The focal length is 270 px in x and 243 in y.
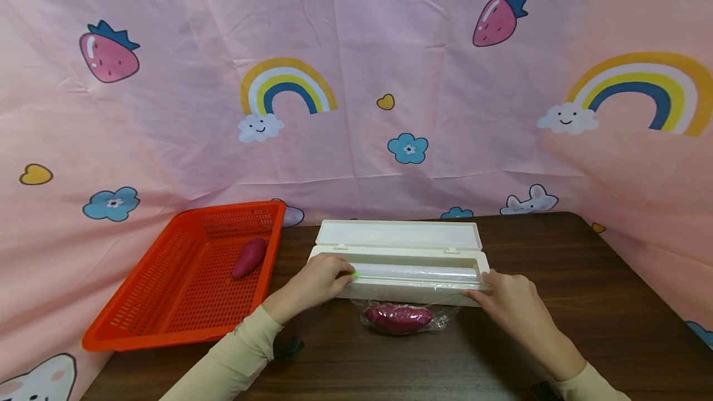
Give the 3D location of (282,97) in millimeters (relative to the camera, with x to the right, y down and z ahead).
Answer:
(-163, -219, 515)

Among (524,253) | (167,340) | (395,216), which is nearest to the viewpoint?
(167,340)

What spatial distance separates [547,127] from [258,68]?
571 mm

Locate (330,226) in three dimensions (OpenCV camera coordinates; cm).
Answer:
(-8.0, 6.7, 59.1)

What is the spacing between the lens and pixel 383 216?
0.709 meters

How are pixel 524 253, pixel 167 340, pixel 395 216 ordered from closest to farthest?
pixel 167 340
pixel 524 253
pixel 395 216

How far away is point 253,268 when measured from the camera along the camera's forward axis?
1.951 feet

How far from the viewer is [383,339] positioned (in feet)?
1.537

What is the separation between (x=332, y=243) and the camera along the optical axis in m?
0.556

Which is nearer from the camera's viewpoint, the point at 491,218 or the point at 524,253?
the point at 524,253

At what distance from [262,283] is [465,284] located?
0.348 m

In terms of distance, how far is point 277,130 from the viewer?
1.838 ft

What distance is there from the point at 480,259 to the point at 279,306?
0.360 metres

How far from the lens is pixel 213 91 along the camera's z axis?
49.2cm

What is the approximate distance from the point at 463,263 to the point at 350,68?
1.452 ft

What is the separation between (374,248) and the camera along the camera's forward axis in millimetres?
538

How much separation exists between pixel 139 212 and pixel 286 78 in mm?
433

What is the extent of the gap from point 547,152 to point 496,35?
0.945ft

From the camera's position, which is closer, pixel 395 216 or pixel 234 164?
pixel 234 164

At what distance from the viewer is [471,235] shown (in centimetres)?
53.6

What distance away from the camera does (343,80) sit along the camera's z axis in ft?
1.567

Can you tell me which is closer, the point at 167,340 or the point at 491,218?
the point at 167,340

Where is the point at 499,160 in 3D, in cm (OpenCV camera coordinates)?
(29.7, -9.8, 60.1)
